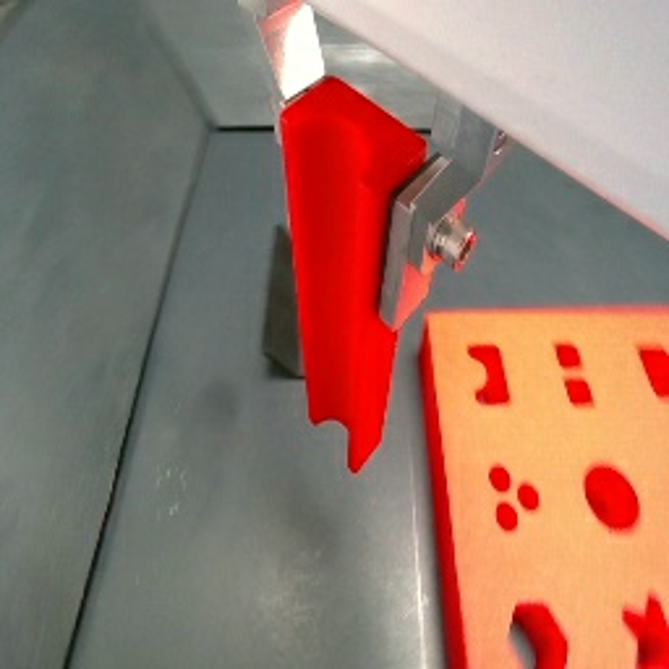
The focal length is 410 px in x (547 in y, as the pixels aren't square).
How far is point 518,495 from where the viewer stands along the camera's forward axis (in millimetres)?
281

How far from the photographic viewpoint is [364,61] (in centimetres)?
52.9

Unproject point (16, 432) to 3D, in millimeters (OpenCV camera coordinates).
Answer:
(-229, 53, 300)

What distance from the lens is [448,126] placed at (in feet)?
0.383

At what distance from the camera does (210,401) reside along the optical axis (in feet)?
1.236

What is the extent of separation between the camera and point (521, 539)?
26.8cm

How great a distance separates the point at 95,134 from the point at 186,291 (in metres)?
0.151

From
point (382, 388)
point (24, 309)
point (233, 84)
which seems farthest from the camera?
point (233, 84)

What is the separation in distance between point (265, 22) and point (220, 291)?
0.334 m

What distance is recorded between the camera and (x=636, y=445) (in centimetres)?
29.4

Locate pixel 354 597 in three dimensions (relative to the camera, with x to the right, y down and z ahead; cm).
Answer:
(2.0, 14.5, 30.2)

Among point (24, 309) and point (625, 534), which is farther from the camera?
point (24, 309)

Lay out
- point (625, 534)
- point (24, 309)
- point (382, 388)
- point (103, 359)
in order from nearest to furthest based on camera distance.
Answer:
point (382, 388) < point (625, 534) < point (24, 309) < point (103, 359)

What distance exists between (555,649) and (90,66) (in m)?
0.563

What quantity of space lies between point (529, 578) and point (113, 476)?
318 millimetres

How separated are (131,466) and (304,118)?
30.6 centimetres

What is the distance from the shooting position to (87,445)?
1.084 feet

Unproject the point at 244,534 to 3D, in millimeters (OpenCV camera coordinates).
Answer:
(-66, 118, 324)

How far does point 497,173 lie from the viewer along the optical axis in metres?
0.504

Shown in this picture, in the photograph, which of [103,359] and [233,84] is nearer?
[103,359]

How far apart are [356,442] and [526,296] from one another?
28.6 cm

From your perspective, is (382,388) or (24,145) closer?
(382,388)

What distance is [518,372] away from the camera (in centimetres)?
32.3
